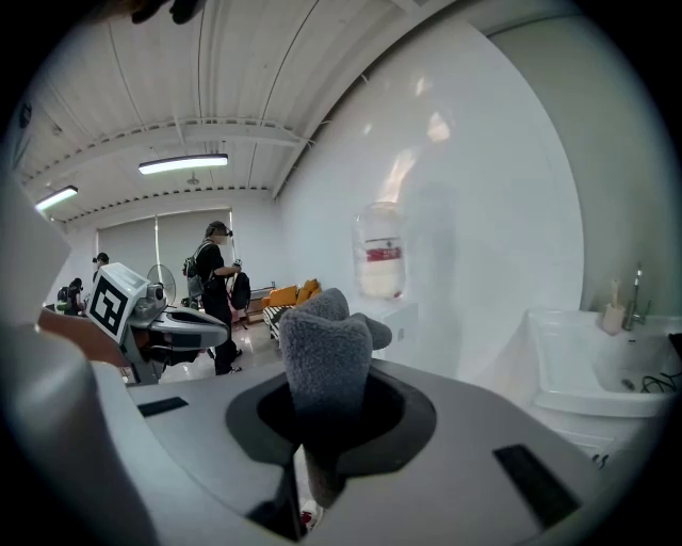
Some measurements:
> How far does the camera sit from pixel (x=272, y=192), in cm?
I'd estimate 323.5 centimeters.
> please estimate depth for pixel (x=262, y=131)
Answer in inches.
Maybe 57.7 inches.
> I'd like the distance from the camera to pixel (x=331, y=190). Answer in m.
Its depth is about 1.621 meters.
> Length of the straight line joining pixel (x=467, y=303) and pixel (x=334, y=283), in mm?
It comes to 1328 millimeters.
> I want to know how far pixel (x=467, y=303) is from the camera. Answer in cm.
It's roughly 70.8 centimeters from the lens.
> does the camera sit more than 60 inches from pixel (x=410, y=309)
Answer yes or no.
No
